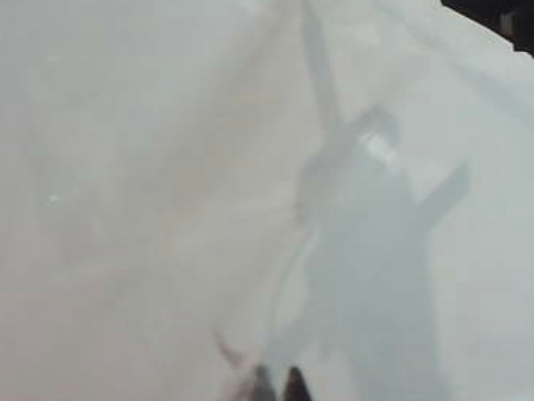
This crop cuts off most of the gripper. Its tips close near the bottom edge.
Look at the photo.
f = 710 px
What direction, left or right, puts the gripper in line with the board located at (63, 121)? Left
How far should I advance the hand so its fingertips are level with the board located at (63, 121)? In centimeters, please. 35.1cm
